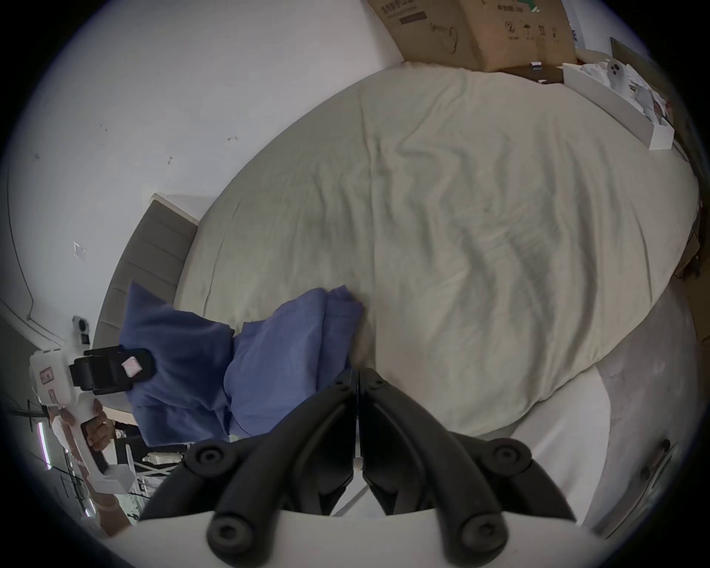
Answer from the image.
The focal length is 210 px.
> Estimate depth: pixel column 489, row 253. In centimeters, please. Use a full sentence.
The range from the camera to pixel column 489, row 253 is 17.2cm.
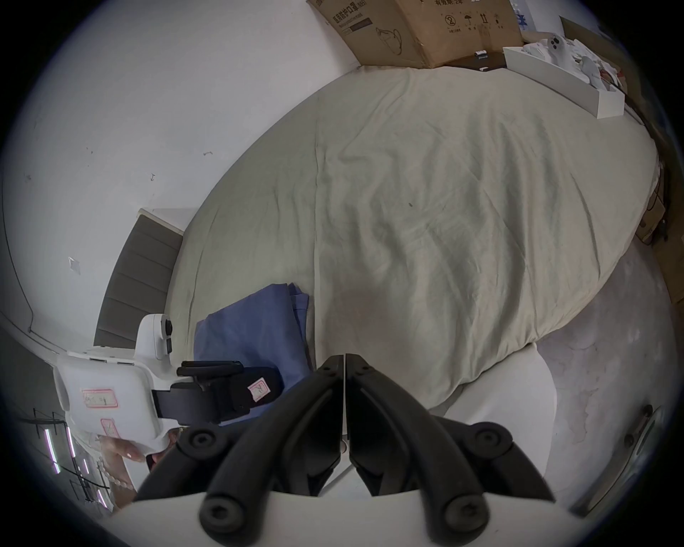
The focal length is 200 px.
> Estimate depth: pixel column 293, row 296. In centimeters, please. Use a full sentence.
The range from the camera to pixel column 293, row 296 is 24.0cm.
